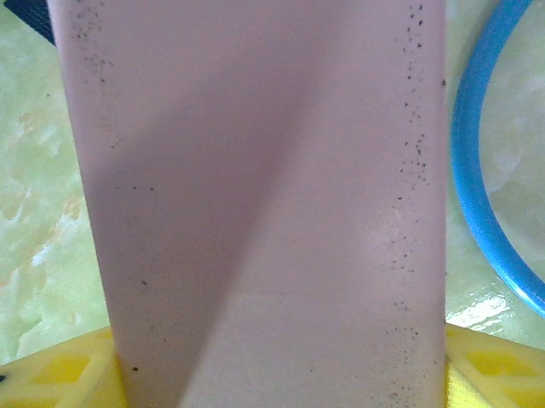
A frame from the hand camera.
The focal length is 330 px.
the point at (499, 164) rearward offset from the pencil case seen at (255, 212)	2.0 in
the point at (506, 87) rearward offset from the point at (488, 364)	1.9 in
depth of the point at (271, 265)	2.5 in
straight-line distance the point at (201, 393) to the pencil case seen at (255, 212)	1.6 in
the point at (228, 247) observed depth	2.4 in
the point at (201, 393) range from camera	2.7 in
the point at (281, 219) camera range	2.4 in
